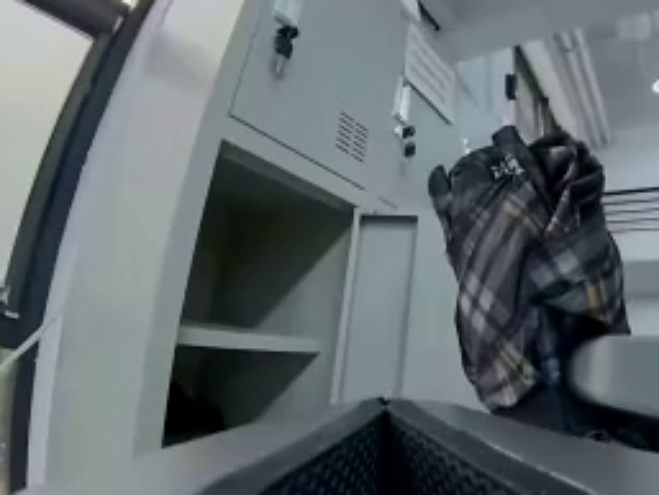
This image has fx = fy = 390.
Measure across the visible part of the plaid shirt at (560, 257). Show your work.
Physical size: about 7.6 cm
Edges: (456, 278), (617, 247)
Size in pixels = sqrt((617 - 456)^2 + (278 - 247)^2) = 164 px
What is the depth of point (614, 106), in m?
5.425
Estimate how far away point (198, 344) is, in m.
0.423
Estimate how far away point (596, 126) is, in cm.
583.1
